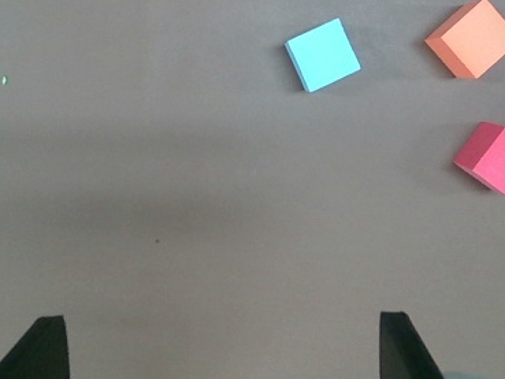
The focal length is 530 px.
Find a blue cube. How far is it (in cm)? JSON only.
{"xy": [320, 52], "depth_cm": 55.8}
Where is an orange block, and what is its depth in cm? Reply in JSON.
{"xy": [476, 36], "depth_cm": 55.7}
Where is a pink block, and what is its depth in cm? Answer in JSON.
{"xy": [497, 156], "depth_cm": 57.2}
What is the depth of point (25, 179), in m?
0.632
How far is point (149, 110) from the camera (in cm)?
62.2
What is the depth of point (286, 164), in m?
0.630
